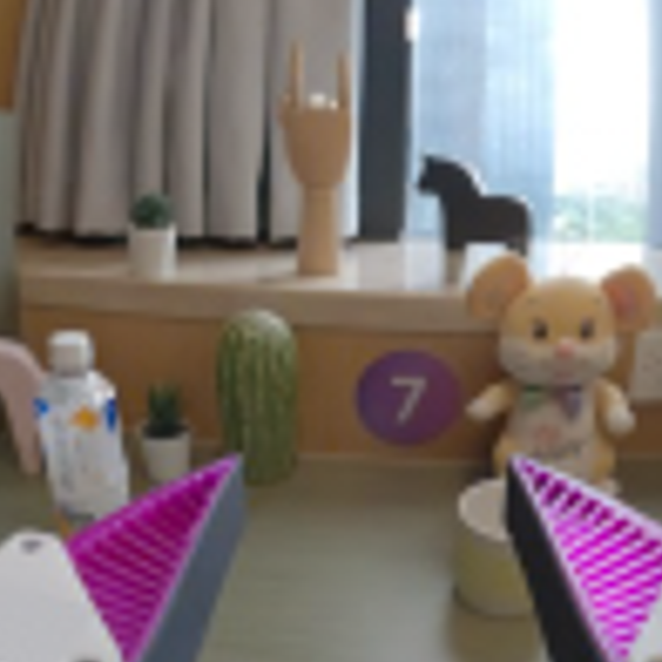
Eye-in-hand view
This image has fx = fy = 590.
What's the depth to the small white bottle at (70, 428), in centimetres? Digits only. -> 38.3
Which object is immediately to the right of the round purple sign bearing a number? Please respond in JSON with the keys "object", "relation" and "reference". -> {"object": "plush mouse", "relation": "next to", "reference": "round purple sign"}
Now find how far the bear at (557, 361) is from the small white bottle at (70, 428). (Unit: centimetres) Digits only. -> 41.6
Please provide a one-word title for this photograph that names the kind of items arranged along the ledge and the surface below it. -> Ornaments
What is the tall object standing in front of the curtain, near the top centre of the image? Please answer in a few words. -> A wooden hand model
Work out which of the purple disc at (408, 395) and the surface at (631, 104) is closer to the camera. -> purple disc at (408, 395)
The surface at (307, 658) and the dark horse at (469, 199): which of them is farther from the lens? -> dark horse at (469, 199)
